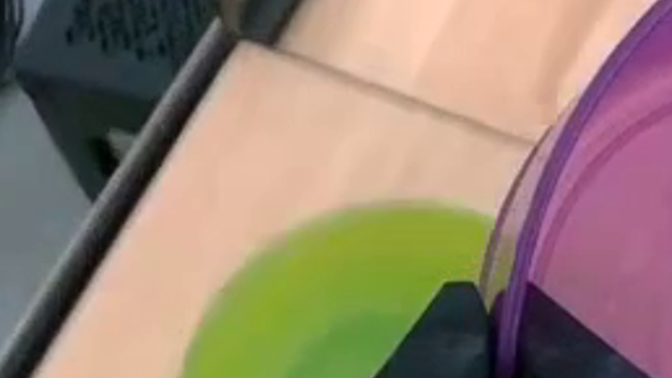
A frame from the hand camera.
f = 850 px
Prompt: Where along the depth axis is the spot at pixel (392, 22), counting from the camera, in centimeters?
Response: 37.5 centimeters

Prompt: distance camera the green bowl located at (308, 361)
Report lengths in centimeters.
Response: 25.5 centimeters

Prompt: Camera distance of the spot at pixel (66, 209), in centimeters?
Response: 129.3 centimeters

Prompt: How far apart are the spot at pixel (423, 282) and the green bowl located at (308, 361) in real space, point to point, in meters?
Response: 0.042 meters

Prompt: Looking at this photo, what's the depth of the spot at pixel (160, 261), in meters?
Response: 0.274 meters

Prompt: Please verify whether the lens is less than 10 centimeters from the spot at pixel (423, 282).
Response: no

